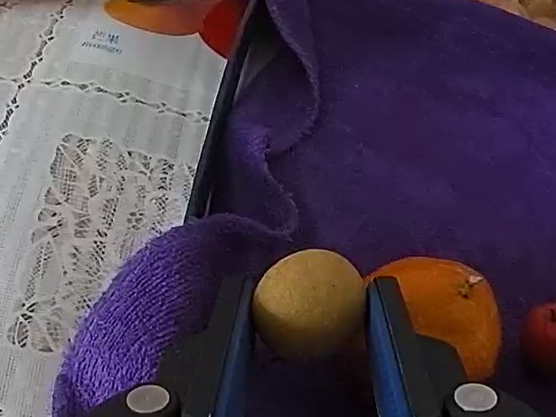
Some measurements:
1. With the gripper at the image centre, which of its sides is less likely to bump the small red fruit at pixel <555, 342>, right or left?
left
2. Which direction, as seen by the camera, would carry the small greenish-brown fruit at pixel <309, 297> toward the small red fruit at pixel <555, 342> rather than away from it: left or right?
right
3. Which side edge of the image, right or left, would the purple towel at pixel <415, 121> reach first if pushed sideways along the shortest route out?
right
